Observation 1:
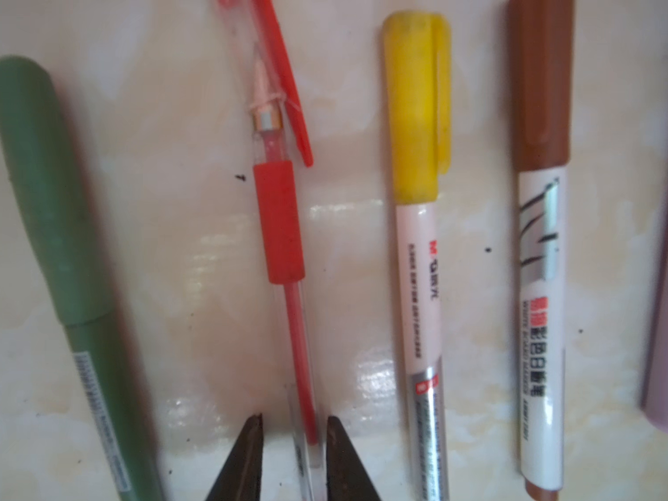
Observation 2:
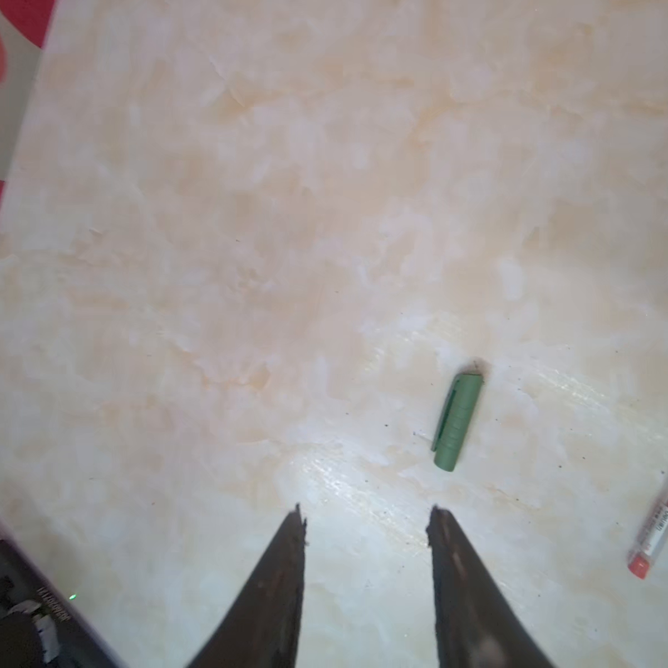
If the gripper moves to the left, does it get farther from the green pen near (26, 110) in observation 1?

nope

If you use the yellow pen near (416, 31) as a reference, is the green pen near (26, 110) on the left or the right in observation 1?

left

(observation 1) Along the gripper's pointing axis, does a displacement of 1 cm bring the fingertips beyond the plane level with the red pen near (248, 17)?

nope

